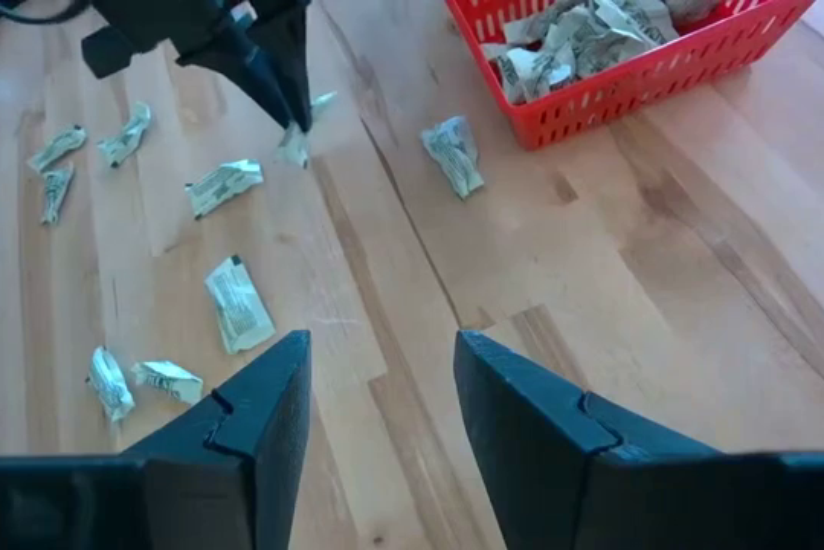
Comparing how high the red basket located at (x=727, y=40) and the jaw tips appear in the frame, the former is higher.
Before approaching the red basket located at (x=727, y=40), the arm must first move 16.5 cm to the right and 7.6 cm up.
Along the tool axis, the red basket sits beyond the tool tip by 15.5 cm.
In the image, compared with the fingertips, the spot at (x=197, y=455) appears lower.
